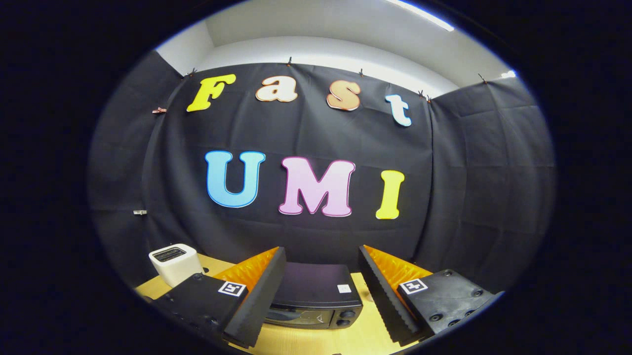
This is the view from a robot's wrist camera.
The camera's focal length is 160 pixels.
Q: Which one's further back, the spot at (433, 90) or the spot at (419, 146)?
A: The spot at (433, 90).
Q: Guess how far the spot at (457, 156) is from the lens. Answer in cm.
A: 76.0 cm.
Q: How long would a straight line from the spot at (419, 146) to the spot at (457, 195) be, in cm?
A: 44.5 cm.
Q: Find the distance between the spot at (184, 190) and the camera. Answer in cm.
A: 65.7 cm.
